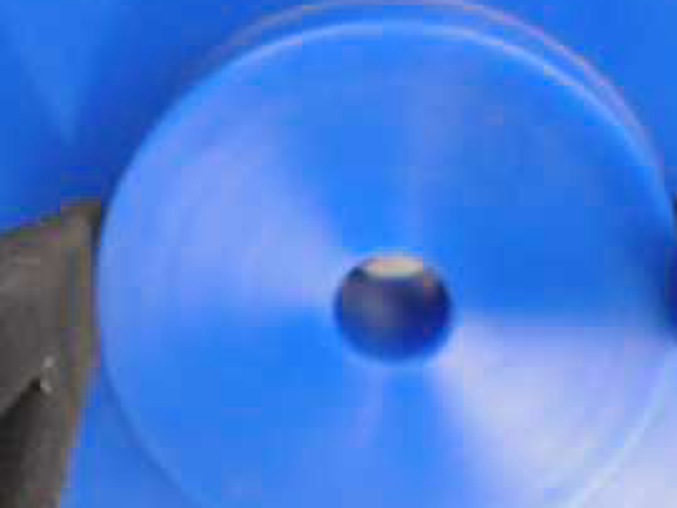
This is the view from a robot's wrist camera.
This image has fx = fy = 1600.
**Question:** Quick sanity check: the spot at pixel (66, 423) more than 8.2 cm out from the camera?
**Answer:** yep

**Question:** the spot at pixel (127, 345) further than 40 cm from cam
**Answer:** nope

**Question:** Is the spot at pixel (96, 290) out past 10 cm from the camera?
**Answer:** yep

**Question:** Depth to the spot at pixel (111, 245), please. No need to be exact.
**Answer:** Estimated at 16 cm.

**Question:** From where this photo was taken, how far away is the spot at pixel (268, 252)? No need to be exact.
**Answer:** Close to 16 cm.

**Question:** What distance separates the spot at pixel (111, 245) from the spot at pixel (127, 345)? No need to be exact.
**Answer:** That's roughly 1 cm.

